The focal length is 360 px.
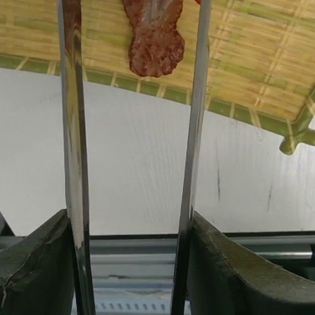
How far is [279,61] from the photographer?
21.4 cm

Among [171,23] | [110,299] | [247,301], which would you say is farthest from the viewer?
[110,299]

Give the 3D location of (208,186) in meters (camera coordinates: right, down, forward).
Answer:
(0.041, 0.024, 0.300)

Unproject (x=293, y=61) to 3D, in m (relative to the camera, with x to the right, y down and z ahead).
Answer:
(0.076, -0.054, 0.213)

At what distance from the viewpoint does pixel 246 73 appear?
220 millimetres

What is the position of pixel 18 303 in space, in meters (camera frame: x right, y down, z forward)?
(-0.028, 0.029, 0.069)

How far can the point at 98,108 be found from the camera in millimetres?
255

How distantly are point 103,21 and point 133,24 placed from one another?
1.9cm

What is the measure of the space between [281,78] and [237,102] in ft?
0.09

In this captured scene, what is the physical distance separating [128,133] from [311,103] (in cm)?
12.3

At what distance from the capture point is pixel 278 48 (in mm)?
211

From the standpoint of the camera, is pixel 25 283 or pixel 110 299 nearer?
pixel 25 283

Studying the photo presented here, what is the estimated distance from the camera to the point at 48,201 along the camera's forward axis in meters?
0.33

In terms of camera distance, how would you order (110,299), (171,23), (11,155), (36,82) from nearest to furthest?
(171,23), (36,82), (11,155), (110,299)

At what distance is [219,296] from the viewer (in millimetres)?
84

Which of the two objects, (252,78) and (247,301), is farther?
(252,78)

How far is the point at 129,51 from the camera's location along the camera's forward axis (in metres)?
0.21

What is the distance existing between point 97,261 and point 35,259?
0.31 meters

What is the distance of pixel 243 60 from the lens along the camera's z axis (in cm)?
21.7

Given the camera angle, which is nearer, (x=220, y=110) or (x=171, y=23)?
(x=171, y=23)

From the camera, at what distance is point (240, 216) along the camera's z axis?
0.32 metres

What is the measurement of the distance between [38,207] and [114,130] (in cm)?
12.4

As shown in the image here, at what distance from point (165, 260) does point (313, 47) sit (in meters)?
0.25
